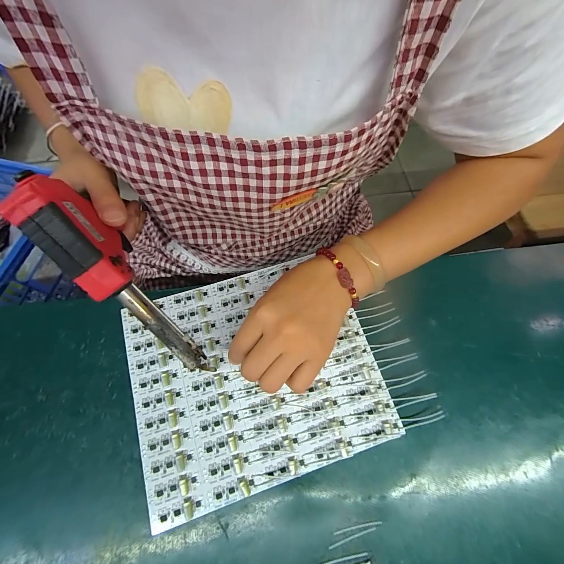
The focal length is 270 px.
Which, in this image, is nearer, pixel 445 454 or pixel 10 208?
pixel 10 208

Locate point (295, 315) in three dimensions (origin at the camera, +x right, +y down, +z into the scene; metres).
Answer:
(0.010, 0.025, 0.202)

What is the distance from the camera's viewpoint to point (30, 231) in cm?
16.9

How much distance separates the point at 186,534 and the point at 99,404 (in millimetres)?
136

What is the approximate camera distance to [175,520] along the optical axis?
224mm

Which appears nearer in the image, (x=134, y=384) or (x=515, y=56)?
(x=515, y=56)

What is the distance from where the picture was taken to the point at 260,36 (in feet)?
0.516

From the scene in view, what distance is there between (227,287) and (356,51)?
0.223m

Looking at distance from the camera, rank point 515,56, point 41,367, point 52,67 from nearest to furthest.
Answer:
point 52,67
point 515,56
point 41,367

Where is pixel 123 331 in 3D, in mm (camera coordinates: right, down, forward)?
(-160, 50, 273)

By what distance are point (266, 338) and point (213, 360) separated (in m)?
0.088

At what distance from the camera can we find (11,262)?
0.639 m

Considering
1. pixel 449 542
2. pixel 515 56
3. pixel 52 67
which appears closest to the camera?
pixel 52 67

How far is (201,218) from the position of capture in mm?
266

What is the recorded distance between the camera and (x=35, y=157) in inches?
51.10

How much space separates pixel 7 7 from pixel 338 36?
0.176 m

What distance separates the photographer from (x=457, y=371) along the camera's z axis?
0.272m

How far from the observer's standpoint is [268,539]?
223 millimetres

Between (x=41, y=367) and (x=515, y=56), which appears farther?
(x=41, y=367)

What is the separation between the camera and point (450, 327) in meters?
0.293

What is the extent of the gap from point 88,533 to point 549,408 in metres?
0.426

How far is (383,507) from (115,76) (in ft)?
1.273

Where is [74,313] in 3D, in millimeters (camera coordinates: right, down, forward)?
(-219, 34, 285)
